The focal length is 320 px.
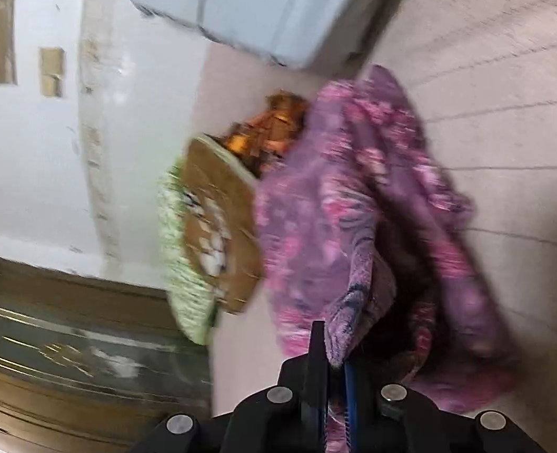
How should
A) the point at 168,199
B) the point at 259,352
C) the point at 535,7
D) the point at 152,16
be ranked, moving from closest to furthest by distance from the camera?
the point at 535,7
the point at 259,352
the point at 152,16
the point at 168,199

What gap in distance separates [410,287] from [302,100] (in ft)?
1.292

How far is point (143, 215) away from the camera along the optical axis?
3.816 feet

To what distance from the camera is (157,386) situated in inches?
47.97

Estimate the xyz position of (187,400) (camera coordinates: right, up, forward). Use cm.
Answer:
(-42.4, -74.1, 123.4)

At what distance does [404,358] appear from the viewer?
0.378 ft

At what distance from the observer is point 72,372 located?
1.093m

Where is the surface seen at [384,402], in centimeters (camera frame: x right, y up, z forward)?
(2.6, -4.4, 7.0)

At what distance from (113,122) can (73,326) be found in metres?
0.923

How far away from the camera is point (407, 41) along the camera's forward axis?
21.8cm

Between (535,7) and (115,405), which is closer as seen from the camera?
(535,7)

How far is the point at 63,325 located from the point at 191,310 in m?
0.800

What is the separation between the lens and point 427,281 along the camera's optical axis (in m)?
0.137

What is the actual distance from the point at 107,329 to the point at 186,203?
89.5 centimetres

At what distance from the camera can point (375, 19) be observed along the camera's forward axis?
11.26 inches

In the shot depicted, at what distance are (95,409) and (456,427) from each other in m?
1.467

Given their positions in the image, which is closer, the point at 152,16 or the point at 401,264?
the point at 401,264

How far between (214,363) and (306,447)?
0.934 meters

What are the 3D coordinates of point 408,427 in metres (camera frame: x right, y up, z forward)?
(0.028, -0.045, 0.058)

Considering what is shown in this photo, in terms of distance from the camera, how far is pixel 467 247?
130 millimetres

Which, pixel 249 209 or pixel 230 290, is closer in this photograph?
pixel 249 209

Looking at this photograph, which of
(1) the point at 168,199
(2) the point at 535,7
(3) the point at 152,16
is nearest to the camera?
(2) the point at 535,7

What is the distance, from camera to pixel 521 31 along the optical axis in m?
0.104
